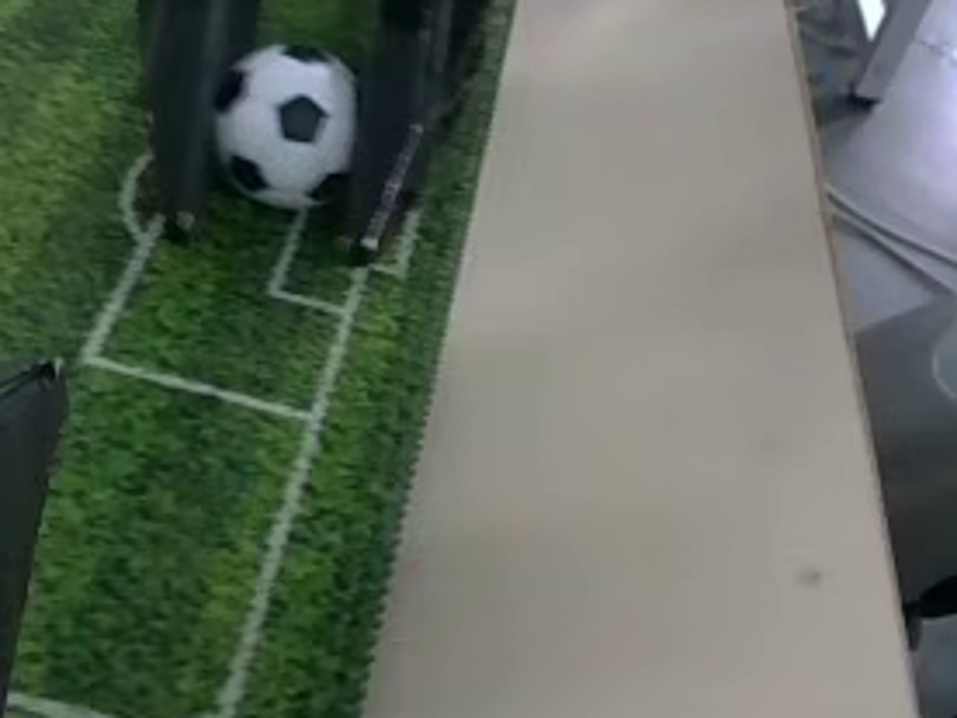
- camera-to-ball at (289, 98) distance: 0.19 metres
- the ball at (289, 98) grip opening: 0.02 metres
